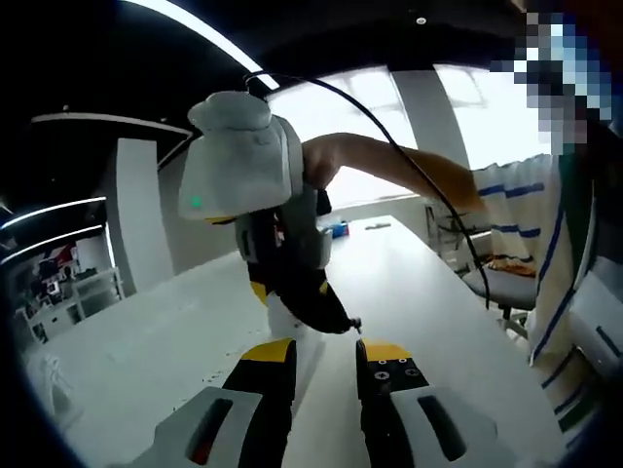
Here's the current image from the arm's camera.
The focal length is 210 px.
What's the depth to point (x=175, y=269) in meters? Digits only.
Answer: 3.09
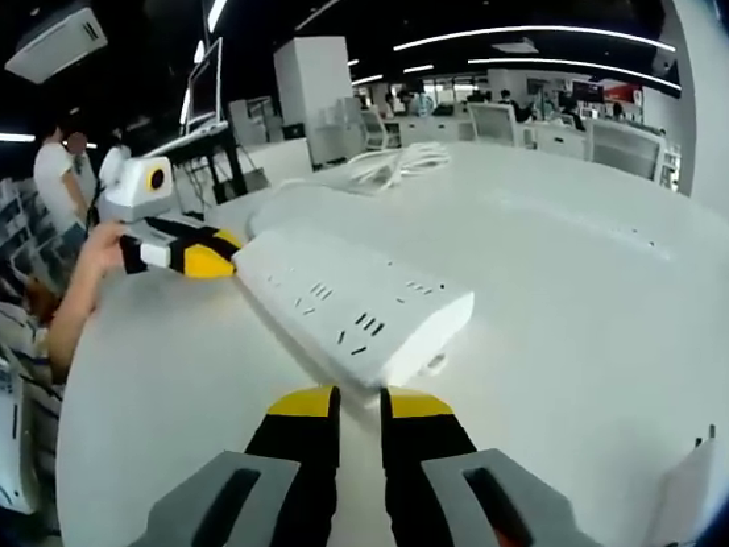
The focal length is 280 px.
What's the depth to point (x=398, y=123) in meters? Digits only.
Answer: 2.82
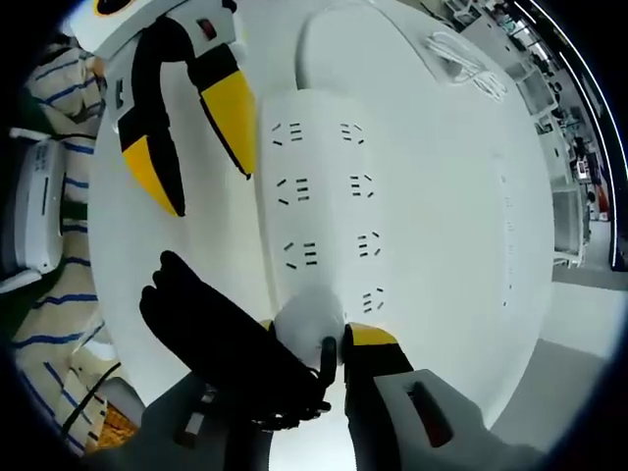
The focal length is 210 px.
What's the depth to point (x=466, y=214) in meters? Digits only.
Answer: 0.24
